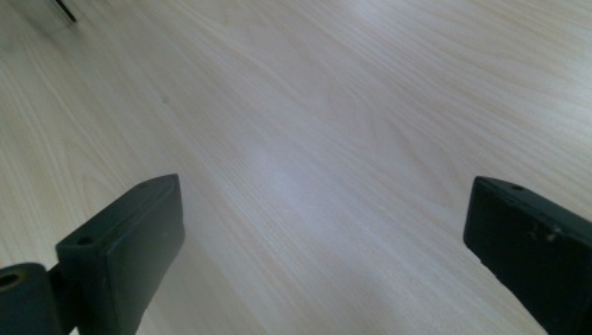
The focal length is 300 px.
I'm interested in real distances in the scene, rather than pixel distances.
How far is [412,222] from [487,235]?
0.336 ft

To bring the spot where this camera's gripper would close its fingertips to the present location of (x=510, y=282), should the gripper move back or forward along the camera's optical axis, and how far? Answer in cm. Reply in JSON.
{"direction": "back", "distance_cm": 3.3}

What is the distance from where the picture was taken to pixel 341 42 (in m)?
0.253

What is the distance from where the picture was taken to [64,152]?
23.0cm

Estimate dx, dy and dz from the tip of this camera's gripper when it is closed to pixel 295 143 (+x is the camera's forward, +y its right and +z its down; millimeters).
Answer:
(103, -9, -24)

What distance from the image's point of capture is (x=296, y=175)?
205 mm

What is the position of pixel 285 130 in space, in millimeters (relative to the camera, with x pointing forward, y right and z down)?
(221, -7, -27)

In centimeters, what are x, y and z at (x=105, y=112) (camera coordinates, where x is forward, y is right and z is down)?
(24.3, -15.3, -4.4)

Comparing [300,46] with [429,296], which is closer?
[429,296]

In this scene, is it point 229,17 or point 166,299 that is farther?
point 229,17

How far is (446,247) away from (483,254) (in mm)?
98

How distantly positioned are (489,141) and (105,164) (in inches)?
10.69

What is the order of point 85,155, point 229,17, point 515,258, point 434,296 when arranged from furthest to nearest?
point 229,17
point 85,155
point 434,296
point 515,258

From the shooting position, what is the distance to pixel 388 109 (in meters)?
0.221

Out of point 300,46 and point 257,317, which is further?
point 300,46

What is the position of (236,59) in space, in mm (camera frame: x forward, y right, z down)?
(255, -50, -91)

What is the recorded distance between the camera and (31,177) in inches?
8.77

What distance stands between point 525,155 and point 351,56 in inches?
5.59

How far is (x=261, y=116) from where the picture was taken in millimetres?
228

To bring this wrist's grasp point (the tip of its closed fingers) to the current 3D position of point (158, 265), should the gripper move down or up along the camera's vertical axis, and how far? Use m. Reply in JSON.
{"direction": "down", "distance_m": 0.018}

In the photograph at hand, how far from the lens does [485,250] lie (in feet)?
0.285

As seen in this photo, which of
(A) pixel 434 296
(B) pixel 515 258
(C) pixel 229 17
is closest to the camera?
(B) pixel 515 258

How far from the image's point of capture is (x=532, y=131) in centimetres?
20.3

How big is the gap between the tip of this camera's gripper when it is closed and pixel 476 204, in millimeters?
50

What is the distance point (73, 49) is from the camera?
0.915ft

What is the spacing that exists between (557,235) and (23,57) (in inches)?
15.51

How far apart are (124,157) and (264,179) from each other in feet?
0.354
